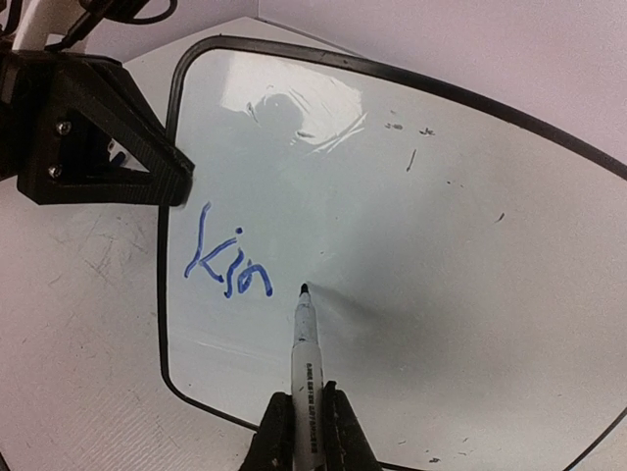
What distance is the surface at (55, 415) from the camera at? Report lengths in inches. Roughly is fine. Approx. 8 in
What's farther from the viewpoint: the surface at (81, 201) or the white marker seen at (305, 358)? The surface at (81, 201)
So how far away from us is the surface at (501, 111) in this picture? Report lengths in inches. Roughly is fine. Approx. 4 in
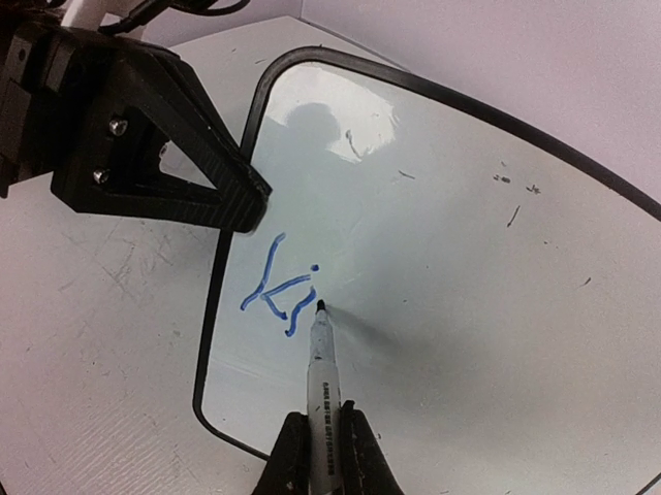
What distance is the surface at (426, 97) from the camera at? Report lengths in inches. Roughly is fine. Approx. 4 in
What's farther from the viewpoint: the marker seen at (321, 360) or the surface at (391, 322)? The surface at (391, 322)
So how far away from us is the surface at (420, 52) in this picture? Report lengths in inches. Roughly is fine. Approx. 21 in
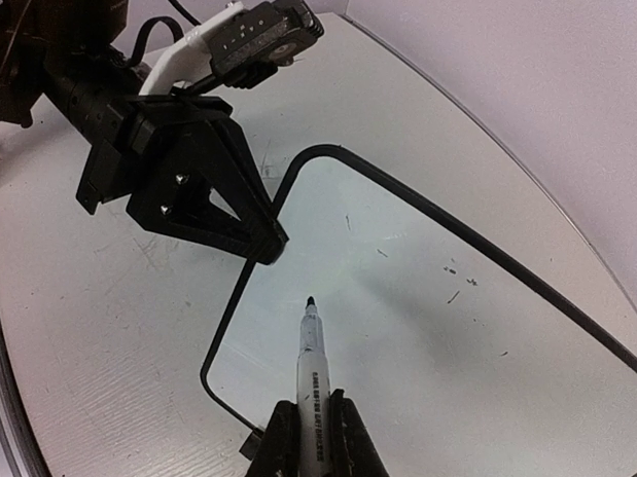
What distance is the blue marker seen at (311, 365) from the camera at? Report lengths in inches. Roughly is fine. Approx. 4 in
What's farther from the viewpoint: the surface at (375, 250) or the surface at (219, 281)? The surface at (219, 281)
So how far away from us is the surface at (36, 222) in this picture? Report lengths in inches. Roughly is fine. Approx. 13 in
